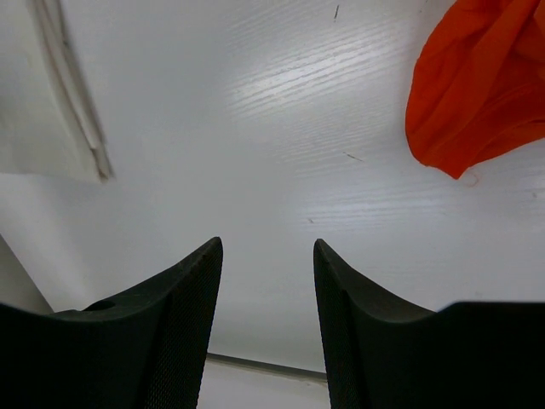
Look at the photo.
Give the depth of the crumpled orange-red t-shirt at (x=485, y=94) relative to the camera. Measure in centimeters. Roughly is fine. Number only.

17

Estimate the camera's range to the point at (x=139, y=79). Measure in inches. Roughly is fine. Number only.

12

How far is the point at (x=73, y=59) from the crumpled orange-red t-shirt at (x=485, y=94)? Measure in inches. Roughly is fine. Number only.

15

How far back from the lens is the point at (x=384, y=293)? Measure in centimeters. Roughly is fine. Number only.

9

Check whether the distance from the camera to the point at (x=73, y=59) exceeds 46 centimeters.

Nope.

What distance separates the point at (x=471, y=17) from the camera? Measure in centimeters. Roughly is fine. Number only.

16

